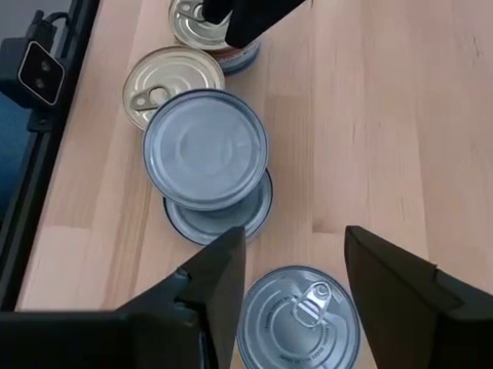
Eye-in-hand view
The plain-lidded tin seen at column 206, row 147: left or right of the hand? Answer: Going by the photo, left.
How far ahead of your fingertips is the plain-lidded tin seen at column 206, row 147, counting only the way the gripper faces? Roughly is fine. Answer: About 13 centimetres, forward only.
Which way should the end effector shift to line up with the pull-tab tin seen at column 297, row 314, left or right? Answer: From what I can see, right.
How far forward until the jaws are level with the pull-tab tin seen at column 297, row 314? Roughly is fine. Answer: Estimated 9 centimetres.
